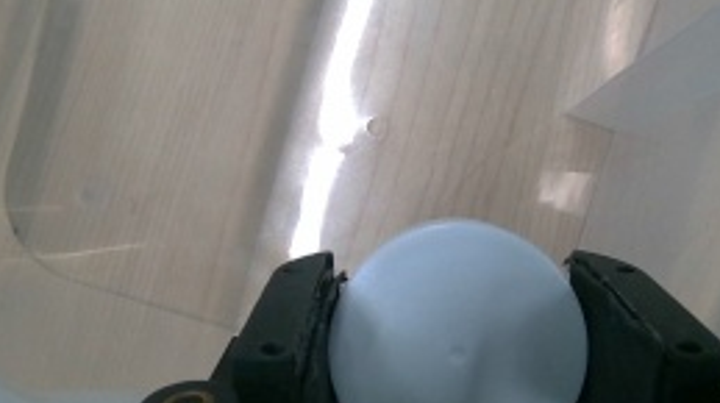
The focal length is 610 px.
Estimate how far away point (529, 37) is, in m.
0.177
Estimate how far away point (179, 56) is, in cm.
18.2
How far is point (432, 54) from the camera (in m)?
0.179
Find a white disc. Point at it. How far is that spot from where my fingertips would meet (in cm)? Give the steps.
Where the fingertips would meet: at (441, 307), depth ~ 11.4 cm
White disc: at (457, 343), depth ~ 8.4 cm
Ahead = object depth - fingertip depth = 8.4 - 11.4 = -3.0 cm
Right of the fingertips ~ 0.0 cm
Down from the fingertips ~ 0.3 cm
Distance = sqrt(ahead**2 + right**2 + down**2) = sqrt((-3.0)**2 + 0.0**2 + 0.3**2) = 3.0 cm
